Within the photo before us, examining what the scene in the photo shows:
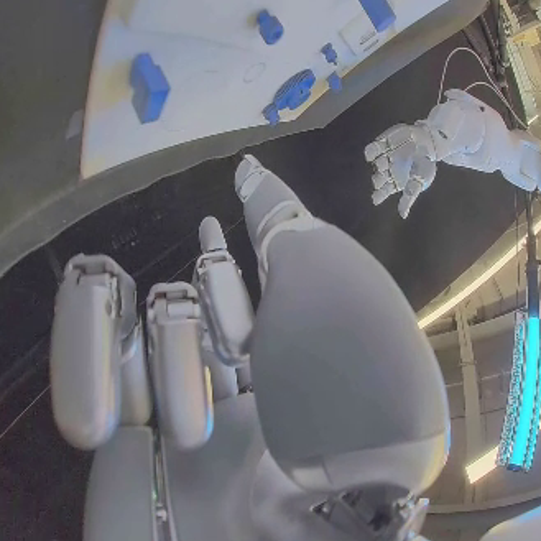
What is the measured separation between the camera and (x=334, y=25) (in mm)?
160

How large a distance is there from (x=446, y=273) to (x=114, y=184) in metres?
1.510

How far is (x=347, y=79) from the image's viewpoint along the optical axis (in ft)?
1.222

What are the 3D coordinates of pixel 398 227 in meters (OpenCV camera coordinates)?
(0.659, -0.172, 1.016)

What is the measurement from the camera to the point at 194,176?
0.734m

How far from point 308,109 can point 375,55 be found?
16.9 cm

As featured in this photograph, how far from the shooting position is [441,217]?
38.05 inches

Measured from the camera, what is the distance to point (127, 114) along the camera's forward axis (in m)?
0.114

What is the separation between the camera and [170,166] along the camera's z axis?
246 mm

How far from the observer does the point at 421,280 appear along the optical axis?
1111 millimetres

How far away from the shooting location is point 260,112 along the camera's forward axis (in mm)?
276

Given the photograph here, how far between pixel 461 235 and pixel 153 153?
4.770 ft

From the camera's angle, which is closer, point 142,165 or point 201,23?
point 201,23

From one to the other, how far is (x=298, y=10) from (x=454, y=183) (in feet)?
4.051

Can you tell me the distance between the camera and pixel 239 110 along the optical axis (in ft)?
0.763

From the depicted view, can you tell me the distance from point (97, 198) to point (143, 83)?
14.2 cm

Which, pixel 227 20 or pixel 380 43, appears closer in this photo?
pixel 227 20

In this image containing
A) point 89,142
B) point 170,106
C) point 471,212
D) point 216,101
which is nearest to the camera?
point 89,142

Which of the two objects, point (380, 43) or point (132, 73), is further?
point (380, 43)

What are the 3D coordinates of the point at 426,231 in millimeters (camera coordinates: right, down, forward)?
(837, -163, 1003)

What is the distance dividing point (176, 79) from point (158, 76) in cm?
4.0

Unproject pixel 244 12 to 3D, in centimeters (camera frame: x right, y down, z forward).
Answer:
(-1.7, -12.5, 9.8)

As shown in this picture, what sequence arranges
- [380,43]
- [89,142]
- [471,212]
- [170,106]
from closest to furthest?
[89,142]
[170,106]
[380,43]
[471,212]
